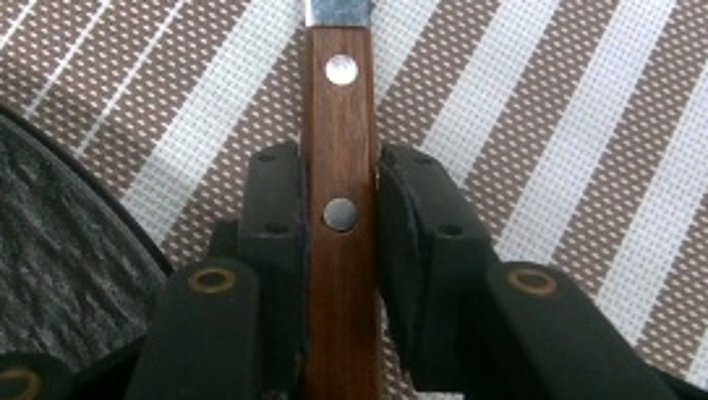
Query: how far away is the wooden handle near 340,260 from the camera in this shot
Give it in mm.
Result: about 92 millimetres
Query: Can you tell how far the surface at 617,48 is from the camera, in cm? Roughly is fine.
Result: about 13 centimetres
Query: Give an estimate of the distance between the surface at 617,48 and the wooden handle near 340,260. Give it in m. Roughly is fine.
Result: about 0.08 metres
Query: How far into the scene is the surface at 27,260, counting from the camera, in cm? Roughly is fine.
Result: about 9 centimetres
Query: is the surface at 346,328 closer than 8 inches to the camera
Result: yes
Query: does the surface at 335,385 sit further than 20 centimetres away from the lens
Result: no
